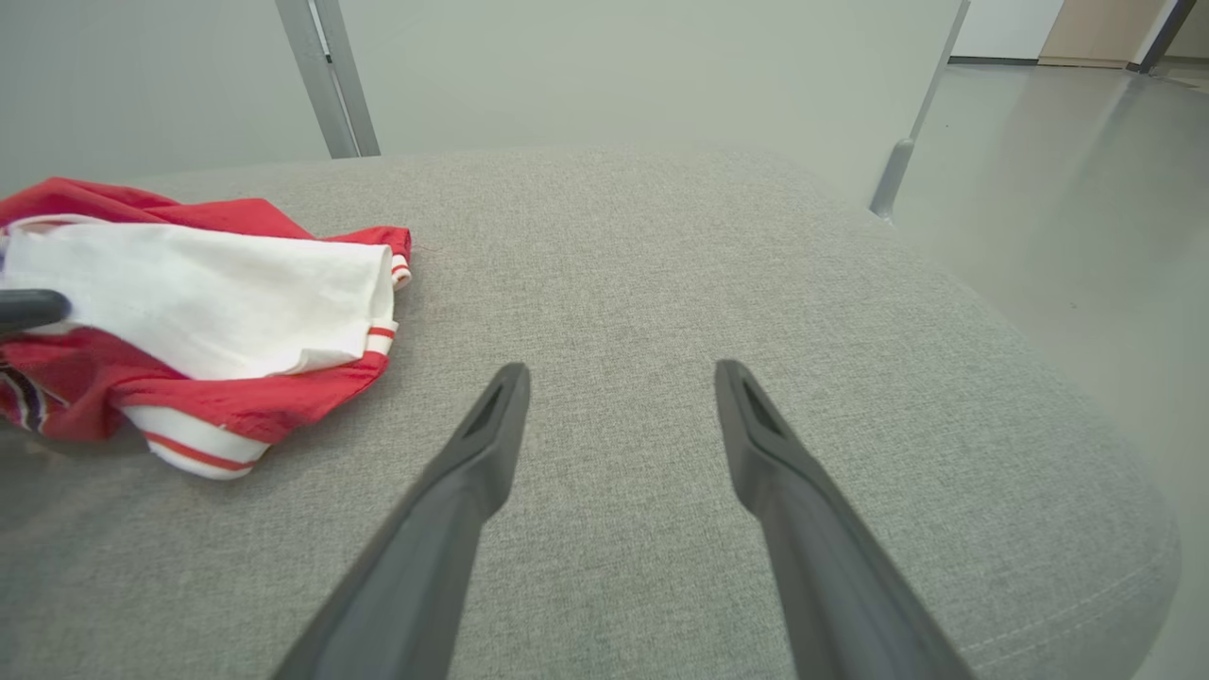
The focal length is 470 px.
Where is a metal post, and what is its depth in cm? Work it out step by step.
Pixel: (327, 76)
Edges: (304, 84), (356, 69)
Size in the image = sqrt((356 - 304)^2 + (84 - 69)^2) = 54 px
Actual size ≈ 7.7 cm
Depth = focal length * actual size / size in the image = 470 * 7.7 / 54 = 67.0 cm
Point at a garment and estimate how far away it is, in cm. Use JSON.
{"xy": [189, 284], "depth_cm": 18.0}
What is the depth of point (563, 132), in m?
0.757
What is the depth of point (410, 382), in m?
0.213
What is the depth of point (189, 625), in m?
0.147
